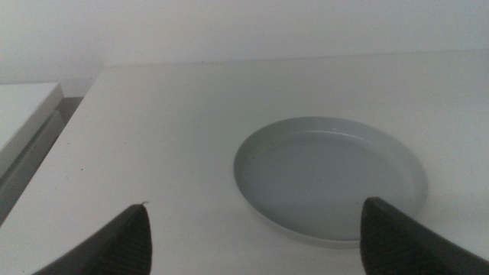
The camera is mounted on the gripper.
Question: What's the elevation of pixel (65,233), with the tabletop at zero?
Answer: 0.000m

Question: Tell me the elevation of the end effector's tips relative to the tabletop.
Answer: 0.141m

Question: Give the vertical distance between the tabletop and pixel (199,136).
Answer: 0.000m

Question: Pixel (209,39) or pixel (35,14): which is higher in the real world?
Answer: pixel (35,14)

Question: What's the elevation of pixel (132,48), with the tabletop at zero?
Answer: 0.036m

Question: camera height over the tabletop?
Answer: 0.234m

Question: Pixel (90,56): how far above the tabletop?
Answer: 0.025m

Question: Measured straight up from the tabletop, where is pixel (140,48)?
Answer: 0.035m

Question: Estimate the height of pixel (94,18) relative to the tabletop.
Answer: 0.088m

